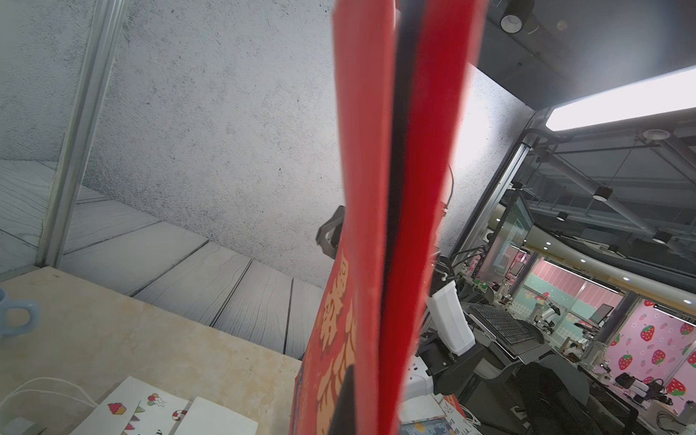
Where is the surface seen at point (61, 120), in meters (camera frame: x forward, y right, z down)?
(0.578, -0.624, -0.198)

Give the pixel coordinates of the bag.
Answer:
[361,186]

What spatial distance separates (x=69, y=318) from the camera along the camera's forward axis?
0.537 metres

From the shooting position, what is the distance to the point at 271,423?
533 millimetres

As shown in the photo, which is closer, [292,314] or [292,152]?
[292,152]

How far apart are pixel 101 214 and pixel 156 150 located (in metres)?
0.207

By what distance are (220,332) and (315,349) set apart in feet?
2.247

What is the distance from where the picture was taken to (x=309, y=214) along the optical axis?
0.707 meters

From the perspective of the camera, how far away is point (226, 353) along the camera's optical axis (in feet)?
2.108

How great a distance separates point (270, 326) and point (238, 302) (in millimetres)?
116

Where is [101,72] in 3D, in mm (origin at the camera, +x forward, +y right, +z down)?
(586, -544, -299)

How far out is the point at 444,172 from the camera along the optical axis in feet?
0.209

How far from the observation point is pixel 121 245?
66.6cm

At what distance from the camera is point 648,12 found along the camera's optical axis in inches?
62.94

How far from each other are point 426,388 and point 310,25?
0.800 metres

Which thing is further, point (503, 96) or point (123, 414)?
point (503, 96)

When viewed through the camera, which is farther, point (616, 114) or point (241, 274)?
point (241, 274)

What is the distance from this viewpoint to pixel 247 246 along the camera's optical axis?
0.715m
